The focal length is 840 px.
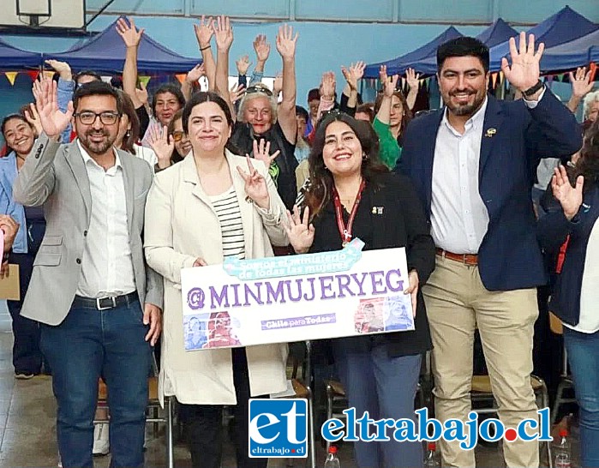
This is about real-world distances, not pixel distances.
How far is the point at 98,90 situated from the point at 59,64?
5.53 feet

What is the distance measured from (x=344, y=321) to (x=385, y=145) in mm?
1350

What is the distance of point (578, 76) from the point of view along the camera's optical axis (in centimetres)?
494

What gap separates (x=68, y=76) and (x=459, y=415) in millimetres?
2569

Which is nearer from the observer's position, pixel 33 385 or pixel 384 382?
pixel 384 382

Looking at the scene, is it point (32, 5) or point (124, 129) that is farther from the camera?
point (32, 5)

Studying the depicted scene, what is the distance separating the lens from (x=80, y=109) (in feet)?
9.27

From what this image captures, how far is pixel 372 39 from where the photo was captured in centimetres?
1048

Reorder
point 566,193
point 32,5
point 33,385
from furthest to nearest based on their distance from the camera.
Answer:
point 32,5, point 33,385, point 566,193

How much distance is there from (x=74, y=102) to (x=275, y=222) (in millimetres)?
799

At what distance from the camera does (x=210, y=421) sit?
9.61 ft

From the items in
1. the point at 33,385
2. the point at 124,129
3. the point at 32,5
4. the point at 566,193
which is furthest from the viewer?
the point at 32,5

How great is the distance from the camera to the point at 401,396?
282 cm

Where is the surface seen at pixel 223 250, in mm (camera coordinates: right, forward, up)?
(-258, 2826, -56)

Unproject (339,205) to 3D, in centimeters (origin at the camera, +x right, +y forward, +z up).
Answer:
(14, 287, 10)

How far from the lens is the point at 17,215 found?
482cm

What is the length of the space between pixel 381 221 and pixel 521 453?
0.96 m

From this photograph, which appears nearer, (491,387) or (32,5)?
(491,387)

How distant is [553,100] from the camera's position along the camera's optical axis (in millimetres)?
2645

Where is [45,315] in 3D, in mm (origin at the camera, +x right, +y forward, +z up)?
(-848, 2795, -271)

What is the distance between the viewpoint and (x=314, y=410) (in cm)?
372

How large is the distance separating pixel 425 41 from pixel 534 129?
806cm

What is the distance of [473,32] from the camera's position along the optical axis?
1052 centimetres
